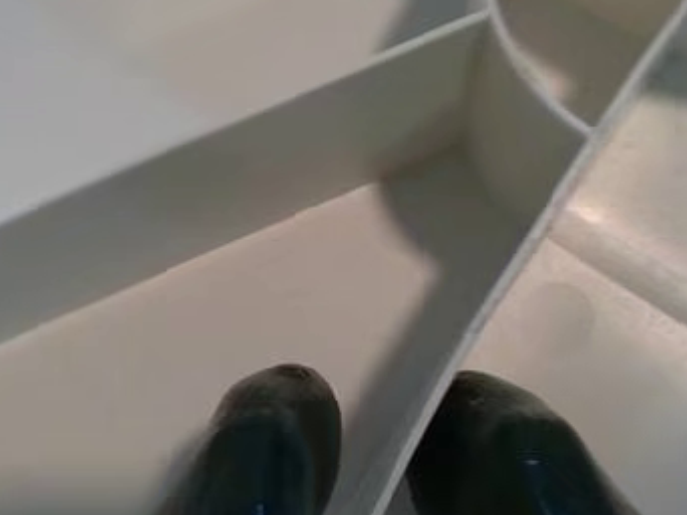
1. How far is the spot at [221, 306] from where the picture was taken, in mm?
123 mm
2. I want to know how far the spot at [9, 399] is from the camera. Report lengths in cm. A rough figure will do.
12 cm
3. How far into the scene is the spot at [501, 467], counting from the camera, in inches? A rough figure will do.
3 in
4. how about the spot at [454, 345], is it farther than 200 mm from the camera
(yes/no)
no
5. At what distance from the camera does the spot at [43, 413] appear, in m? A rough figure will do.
0.12 m
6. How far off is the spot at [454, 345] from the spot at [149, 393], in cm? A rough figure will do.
5 cm
